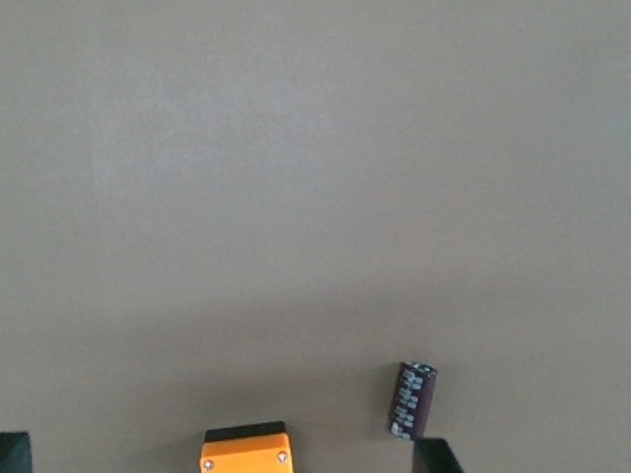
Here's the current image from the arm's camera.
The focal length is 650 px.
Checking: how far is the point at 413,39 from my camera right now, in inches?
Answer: about 22.4 in
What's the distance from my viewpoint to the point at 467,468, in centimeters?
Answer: about 60.1 cm
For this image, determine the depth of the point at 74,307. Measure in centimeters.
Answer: about 55.2 cm
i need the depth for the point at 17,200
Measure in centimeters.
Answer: about 54.0 cm
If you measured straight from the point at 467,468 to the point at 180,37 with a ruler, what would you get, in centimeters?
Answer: about 46.0 cm
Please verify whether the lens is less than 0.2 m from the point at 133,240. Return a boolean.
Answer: false
